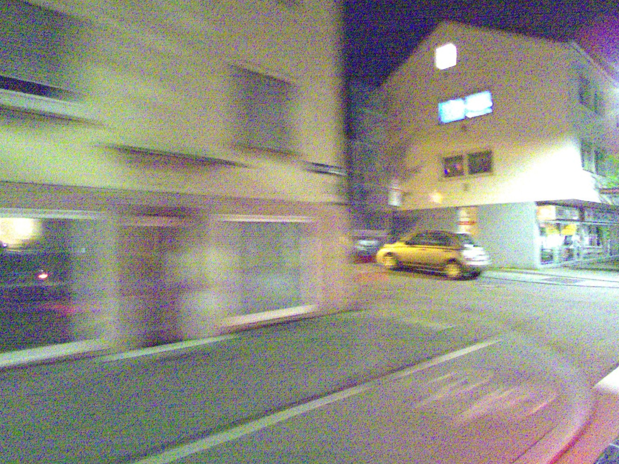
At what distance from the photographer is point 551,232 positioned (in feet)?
69.1

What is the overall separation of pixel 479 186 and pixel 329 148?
51.5ft

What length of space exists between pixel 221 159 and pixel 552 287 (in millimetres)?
10740

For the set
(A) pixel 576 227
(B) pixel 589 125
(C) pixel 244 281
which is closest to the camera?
(C) pixel 244 281

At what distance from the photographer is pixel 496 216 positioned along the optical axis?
21.1 m

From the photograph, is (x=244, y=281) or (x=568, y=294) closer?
(x=244, y=281)

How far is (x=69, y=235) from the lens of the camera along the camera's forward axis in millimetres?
4915

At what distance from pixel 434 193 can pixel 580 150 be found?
654cm

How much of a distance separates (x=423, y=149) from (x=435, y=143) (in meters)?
0.74

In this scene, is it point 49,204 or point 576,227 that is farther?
point 576,227

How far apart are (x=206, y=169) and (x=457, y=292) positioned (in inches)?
286

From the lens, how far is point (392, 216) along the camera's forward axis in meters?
25.2

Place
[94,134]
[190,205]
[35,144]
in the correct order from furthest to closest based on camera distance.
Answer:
1. [190,205]
2. [94,134]
3. [35,144]

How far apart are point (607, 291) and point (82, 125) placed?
13.1 m

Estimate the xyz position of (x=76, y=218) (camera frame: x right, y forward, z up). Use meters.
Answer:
(-2.80, 4.95, 0.16)

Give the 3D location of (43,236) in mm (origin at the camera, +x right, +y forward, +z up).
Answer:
(-3087, 4760, -50)

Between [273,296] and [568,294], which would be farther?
[568,294]

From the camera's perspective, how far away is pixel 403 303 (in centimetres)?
899

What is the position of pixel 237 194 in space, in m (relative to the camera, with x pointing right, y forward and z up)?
(-1.12, 6.61, 0.56)

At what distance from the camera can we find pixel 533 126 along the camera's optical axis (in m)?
19.9

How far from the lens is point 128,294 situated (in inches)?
229

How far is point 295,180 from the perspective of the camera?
748cm

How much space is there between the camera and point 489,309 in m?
8.60
